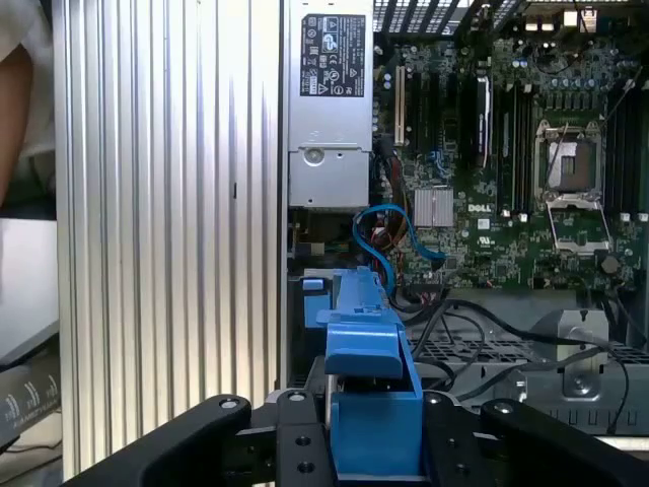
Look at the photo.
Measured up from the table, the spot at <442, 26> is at 0.05 meters.
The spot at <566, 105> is 0.02 meters above the table.
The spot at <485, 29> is 0.05 meters above the table.
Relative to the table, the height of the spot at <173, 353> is 0.00 meters.
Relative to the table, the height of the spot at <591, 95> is 0.02 meters.
